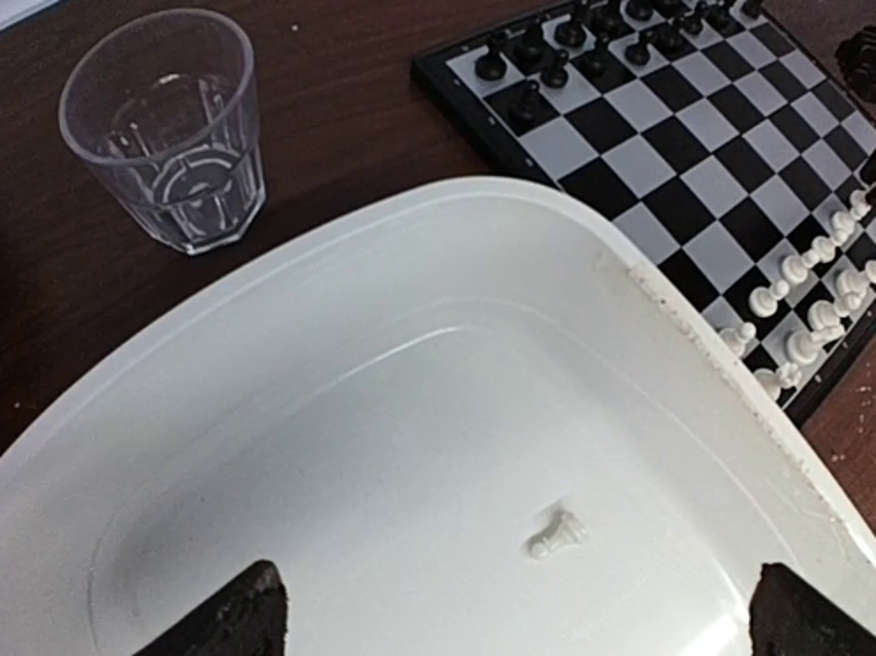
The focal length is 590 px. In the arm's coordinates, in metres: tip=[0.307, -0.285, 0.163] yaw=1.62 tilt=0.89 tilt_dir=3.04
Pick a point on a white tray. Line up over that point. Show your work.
White tray: at (457, 365)
Going straight down, the gripper lands at: (454, 579)
Offset right in the image ≈ -0.002 m
Offset up in the image ≈ 0.092 m
Image right, in the arm's axes = (cos(yaw), sin(yaw)) = (cos(1.62), sin(1.62)) = (-0.049, 0.999)
Image up, in the arm's axes = (-sin(yaw), cos(yaw)) = (-0.999, -0.049)
Move = offset right × image right + offset up × image up = -0.002 × (-0.049, 0.999) + 0.092 × (-0.999, -0.049) = (-0.092, -0.007) m
Goal = tip + move = (0.307, -0.285) + (-0.092, -0.007) = (0.215, -0.292) m
Length of the move = √((-0.092)² + (-0.007)²) = 0.092 m
Lined up before moving (within 0.02 m)? 0.092 ≥ 0.02, so no
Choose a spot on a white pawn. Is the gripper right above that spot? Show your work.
White pawn: at (764, 300)
Going straight down, the gripper lands at: (454, 579)
Offset right in the image ≈ 0.148 m
Offset up in the image ≈ 0.130 m
Image right, in the arm's axes = (cos(yaw), sin(yaw)) = (cos(1.62), sin(1.62)) = (-0.049, 0.999)
Image up, in the arm's axes = (-sin(yaw), cos(yaw)) = (-0.999, -0.049)
Move = offset right × image right + offset up × image up = 0.148 × (-0.049, 0.999) + 0.130 × (-0.999, -0.049) = (-0.137, 0.141) m
Goal = tip + move = (0.307, -0.285) + (-0.137, 0.141) = (0.170, -0.144) m
Length of the move = √((-0.137)² + 0.141²) = 0.197 m
Lined up (within 0.02 m)? 0.197 ≥ 0.02, so no
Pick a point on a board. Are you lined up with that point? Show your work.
Board: at (720, 150)
Going straight down, the gripper lands at: (454, 579)
Offset right in the image ≈ 0.141 m
Offset up in the image ≈ 0.226 m
Image right, in the arm's axes = (cos(yaw), sin(yaw)) = (cos(1.62), sin(1.62)) = (-0.049, 0.999)
Image up, in the arm's axes = (-sin(yaw), cos(yaw)) = (-0.999, -0.049)
Move = offset right × image right + offset up × image up = 0.141 × (-0.049, 0.999) + 0.226 × (-0.999, -0.049) = (-0.233, 0.130) m
Goal = tip + move = (0.307, -0.285) + (-0.233, 0.130) = (0.074, -0.155) m
Length of the move = √((-0.233)² + 0.130²) = 0.267 m
Lined up (within 0.02 m)? 0.267 ≥ 0.02, so no
